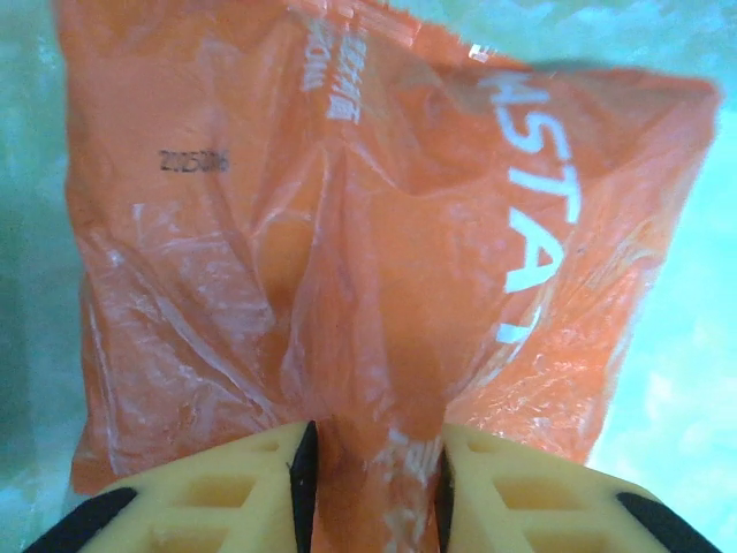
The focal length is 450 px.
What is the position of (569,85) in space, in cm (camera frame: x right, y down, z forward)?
(7.4, -7.0, 16.5)

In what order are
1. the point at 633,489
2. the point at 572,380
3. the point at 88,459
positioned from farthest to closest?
1. the point at 572,380
2. the point at 88,459
3. the point at 633,489

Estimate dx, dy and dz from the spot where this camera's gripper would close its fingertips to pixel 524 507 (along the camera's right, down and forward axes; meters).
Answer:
(0.019, 0.000, -0.037)

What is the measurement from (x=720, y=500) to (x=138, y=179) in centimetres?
23.5

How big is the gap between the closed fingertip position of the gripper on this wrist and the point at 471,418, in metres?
0.063

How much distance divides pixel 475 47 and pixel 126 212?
129mm

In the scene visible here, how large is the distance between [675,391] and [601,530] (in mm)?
144

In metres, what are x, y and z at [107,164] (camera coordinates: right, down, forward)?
(-0.078, -0.033, 0.134)

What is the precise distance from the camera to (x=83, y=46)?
0.135m

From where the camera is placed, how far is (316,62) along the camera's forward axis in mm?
145

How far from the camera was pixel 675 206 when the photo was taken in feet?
0.564

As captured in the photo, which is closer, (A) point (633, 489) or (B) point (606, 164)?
(A) point (633, 489)

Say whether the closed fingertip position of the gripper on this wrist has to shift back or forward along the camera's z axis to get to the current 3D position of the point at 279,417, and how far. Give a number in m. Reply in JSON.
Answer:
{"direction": "forward", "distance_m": 0.041}

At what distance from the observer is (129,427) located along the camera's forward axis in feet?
0.433

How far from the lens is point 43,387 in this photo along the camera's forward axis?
0.133m

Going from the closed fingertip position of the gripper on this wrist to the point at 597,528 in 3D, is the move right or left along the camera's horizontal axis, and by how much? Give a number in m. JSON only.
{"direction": "right", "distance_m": 0.027}

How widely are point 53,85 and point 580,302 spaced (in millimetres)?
187

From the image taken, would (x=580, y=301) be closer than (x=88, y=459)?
No

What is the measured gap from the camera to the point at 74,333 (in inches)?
5.31

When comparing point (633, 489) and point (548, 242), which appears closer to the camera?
point (633, 489)

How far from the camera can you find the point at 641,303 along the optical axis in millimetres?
168

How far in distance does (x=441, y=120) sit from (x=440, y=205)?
3.0 centimetres

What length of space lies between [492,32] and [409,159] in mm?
59

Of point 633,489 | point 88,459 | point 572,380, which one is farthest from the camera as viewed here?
point 572,380

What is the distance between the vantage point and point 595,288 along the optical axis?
0.165 m

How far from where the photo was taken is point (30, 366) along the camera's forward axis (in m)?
0.133

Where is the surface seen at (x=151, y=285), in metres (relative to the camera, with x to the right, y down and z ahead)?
(-0.065, 0.003, 0.135)
